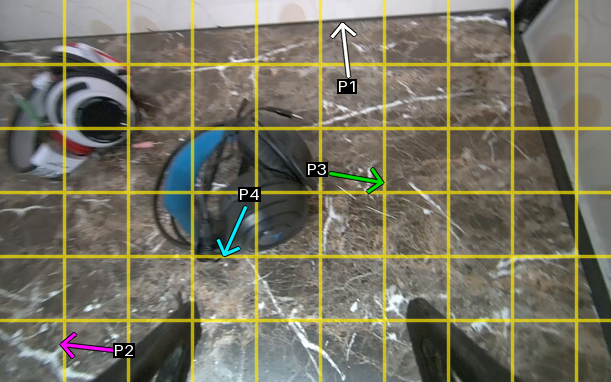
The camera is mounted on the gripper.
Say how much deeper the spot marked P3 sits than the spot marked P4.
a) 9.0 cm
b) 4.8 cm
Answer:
b
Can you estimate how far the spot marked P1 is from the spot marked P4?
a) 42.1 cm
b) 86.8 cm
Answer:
a
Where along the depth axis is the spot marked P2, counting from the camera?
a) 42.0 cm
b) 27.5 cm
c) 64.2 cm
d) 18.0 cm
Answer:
b
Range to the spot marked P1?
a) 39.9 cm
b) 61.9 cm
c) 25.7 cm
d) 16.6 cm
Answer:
a
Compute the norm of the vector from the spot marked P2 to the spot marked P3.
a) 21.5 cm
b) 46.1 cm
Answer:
b
